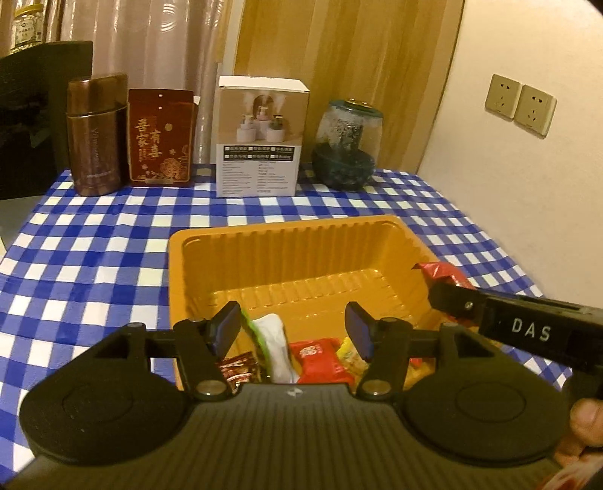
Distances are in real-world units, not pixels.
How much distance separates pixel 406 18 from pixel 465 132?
0.985ft

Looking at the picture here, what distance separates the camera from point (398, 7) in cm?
42.1

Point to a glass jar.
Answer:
(347, 143)

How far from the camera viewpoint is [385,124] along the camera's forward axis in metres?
0.60

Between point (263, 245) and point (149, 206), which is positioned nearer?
point (263, 245)

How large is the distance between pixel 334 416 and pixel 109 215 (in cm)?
41.7

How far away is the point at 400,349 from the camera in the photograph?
0.08 m

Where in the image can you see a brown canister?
(98, 139)

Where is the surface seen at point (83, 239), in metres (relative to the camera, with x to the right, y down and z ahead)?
(-0.283, 0.001, 0.301)

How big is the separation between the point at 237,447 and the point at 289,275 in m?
0.28

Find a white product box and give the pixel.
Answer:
(260,139)

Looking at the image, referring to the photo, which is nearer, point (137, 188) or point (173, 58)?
point (137, 188)

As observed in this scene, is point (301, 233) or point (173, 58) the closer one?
point (301, 233)

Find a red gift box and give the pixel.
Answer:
(160, 139)

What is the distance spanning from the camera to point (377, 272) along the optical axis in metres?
0.35

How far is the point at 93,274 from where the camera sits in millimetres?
263

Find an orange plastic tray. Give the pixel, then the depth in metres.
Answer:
(297, 241), 0.305 metres

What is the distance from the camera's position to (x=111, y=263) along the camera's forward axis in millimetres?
283

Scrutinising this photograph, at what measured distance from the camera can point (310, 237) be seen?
308 millimetres

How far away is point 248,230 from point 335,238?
0.332 ft

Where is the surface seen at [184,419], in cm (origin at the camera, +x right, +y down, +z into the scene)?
(-2.4, 3.9, 4.8)

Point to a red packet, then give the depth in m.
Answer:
(441,271), 0.183 m

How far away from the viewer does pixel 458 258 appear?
1.375 ft
